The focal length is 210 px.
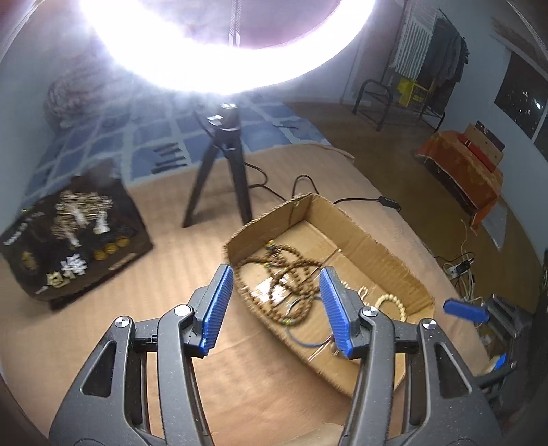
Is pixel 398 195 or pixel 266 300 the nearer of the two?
pixel 266 300

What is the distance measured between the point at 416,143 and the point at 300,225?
191.9 centimetres

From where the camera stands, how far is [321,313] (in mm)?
252

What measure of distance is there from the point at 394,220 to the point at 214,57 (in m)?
0.42

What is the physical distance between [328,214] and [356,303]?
0.772ft

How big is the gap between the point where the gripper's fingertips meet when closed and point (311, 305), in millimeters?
160

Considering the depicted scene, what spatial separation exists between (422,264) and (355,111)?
1.76 metres

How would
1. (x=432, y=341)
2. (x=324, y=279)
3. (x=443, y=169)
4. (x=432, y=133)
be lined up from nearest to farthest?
(x=432, y=341) → (x=324, y=279) → (x=443, y=169) → (x=432, y=133)

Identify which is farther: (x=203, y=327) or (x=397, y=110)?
(x=397, y=110)

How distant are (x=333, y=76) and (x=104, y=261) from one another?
2035 mm

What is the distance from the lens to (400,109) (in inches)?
86.68

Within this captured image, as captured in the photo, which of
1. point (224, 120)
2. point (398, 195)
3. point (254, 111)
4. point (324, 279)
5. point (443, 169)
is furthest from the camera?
point (443, 169)

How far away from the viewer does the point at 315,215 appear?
328 millimetres

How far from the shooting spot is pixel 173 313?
71 mm

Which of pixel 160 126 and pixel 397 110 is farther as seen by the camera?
pixel 397 110

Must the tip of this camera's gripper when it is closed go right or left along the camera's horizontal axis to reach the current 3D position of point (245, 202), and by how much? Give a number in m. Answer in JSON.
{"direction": "left", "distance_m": 0.037}

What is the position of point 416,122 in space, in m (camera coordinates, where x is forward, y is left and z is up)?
(2.085, -1.850, 1.225)

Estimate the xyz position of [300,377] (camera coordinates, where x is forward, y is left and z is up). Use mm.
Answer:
(198, -31, -192)

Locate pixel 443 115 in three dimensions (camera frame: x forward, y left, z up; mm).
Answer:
(1815, -2159, 1294)

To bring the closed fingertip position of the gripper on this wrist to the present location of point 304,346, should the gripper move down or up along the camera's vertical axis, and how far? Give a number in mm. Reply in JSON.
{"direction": "down", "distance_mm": 124}

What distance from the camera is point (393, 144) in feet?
4.66

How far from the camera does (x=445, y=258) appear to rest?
77.8cm

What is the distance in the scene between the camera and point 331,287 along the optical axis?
9.5 cm

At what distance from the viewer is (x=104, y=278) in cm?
22.9

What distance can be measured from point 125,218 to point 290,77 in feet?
0.82

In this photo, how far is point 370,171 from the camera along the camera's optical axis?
111.5 centimetres

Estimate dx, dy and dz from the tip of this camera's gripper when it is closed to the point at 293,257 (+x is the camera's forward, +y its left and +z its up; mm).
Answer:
(168, -27, -23)
